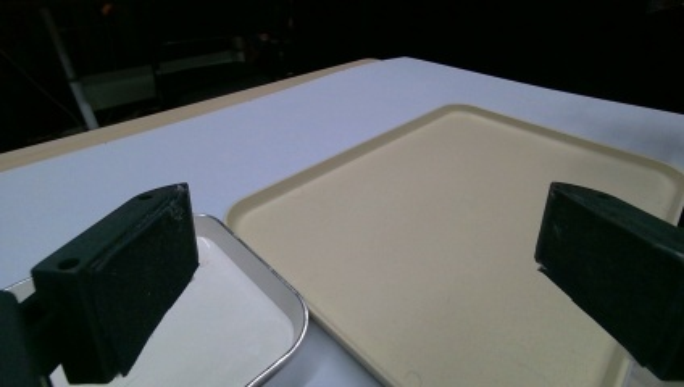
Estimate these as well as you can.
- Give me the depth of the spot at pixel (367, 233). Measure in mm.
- 277 millimeters
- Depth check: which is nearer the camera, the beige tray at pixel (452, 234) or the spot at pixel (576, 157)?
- the beige tray at pixel (452, 234)
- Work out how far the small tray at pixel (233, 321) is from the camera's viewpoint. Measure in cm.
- 20.9 centimeters
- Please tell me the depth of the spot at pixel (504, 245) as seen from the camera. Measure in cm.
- 27.0 centimeters
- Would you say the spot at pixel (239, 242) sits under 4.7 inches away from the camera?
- nope
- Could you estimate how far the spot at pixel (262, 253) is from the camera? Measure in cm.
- 25.4 centimeters
